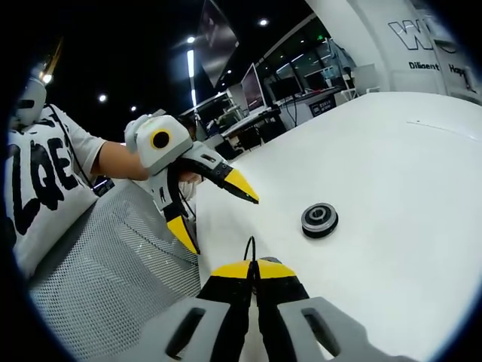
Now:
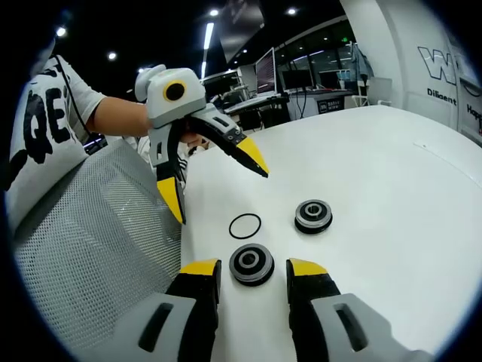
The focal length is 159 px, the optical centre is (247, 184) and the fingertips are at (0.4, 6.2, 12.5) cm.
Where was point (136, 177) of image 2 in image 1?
[148, 214]
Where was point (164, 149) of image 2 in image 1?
[166, 192]
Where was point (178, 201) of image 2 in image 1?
[189, 236]
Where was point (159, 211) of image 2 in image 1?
[174, 244]
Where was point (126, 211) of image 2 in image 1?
[143, 247]
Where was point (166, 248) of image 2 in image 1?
[186, 278]
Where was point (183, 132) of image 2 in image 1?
[179, 173]
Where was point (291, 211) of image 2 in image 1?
[298, 219]
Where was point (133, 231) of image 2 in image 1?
[152, 265]
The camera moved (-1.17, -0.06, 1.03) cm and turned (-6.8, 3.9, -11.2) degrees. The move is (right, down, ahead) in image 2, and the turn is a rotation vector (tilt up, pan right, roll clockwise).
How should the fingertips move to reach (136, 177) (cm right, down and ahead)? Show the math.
In image 1: (148, 214)
Lens distortion: too large to triangulate
Depth by eye ≈ 22.7 cm
Right of the camera ≈ -19.2 cm
Down from the camera ≈ -1.3 cm
From the fingertips = (right, down, depth) − fingertips = (-19.2, -1.3, 22.7) − (0.4, 6.2, 12.5) = (-19.6, -7.5, 10.2) cm
Would the fingertips close on that exact spot? no
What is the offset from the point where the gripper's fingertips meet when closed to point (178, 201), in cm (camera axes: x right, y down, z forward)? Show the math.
In image 1: (189, 236)
Lens distortion: small
Corrected for the turn = (189, 236) rotated by (6.8, -3.9, 11.2) degrees = (171, 204)
Shift in x = 171 − 178 = -7 px, too small to triangulate
Depth by eye ≈ 14.2 cm
Right of the camera ≈ -6.6 cm
Down from the camera ≈ 1.6 cm
From the fingertips = (right, down, depth) − fingertips = (-6.6, 1.6, 14.2) − (0.4, 6.2, 12.5) = (-7.0, -4.6, 1.7) cm
Would the fingertips close on that exact spot? no
